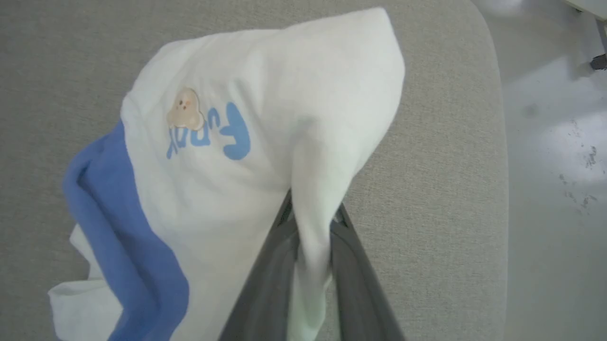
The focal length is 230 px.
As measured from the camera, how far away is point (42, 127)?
0.485 ft

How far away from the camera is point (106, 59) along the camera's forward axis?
163mm

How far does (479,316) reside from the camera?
7.51 inches

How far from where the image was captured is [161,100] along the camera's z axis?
0.131 m

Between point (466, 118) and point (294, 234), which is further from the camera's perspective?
point (466, 118)

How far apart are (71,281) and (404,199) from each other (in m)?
0.240

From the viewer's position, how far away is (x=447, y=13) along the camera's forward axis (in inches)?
10.19

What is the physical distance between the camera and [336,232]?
0.076 meters

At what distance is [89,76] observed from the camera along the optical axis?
0.158 metres

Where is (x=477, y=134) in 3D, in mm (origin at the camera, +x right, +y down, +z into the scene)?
(175, -35, 226)

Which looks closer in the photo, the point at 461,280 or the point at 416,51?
the point at 461,280

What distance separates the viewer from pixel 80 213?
123mm

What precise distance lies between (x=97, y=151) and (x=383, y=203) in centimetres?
20.1

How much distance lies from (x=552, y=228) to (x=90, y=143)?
101.4 centimetres

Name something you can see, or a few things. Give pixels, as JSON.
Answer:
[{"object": "garment", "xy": [227, 157]}]

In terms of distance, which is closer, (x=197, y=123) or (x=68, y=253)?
(x=197, y=123)

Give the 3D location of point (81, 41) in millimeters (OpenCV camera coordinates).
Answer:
(-161, -94, 160)

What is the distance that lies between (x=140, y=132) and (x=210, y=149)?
0.051 m
